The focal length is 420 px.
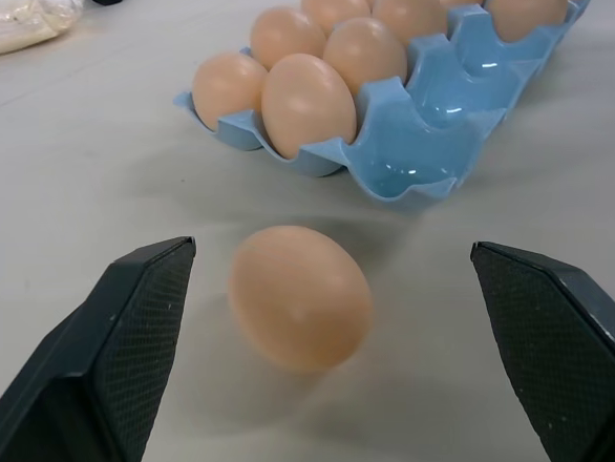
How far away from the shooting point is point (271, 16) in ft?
0.682

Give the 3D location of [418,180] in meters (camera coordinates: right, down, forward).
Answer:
(0.047, -0.022, 0.177)

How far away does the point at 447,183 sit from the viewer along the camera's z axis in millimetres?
147

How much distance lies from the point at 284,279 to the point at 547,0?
0.231m

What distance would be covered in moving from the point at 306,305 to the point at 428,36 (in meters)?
0.169

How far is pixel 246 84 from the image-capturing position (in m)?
0.183

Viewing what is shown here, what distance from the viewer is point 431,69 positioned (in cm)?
20.1

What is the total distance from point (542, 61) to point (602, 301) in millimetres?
167

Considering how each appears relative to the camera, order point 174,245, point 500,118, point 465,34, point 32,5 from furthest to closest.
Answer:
point 32,5
point 465,34
point 500,118
point 174,245

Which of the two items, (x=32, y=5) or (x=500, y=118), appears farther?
(x=32, y=5)

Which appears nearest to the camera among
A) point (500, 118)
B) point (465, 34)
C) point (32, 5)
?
point (500, 118)

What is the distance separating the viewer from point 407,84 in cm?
20.1

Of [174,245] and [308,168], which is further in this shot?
[308,168]

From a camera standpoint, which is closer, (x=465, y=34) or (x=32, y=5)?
(x=465, y=34)

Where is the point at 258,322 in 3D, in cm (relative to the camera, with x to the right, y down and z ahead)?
(-1.3, 2.5, 11.4)

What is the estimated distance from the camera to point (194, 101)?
0.641 feet

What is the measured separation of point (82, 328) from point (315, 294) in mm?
61

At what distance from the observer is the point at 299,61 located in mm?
173

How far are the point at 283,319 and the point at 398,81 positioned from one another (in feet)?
0.408

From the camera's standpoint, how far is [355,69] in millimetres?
184

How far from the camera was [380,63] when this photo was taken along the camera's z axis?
18.5 cm

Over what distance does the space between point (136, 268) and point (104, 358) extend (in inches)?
0.74

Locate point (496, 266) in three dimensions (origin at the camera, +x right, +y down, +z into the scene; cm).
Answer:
(4.3, 0.8, 9.4)
